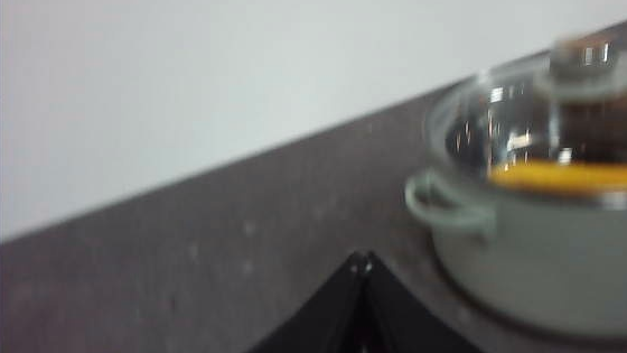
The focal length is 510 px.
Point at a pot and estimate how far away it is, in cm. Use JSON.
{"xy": [561, 196], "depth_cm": 30.4}
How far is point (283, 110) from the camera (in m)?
0.77
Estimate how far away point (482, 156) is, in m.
0.46
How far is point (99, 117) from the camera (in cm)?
67.2
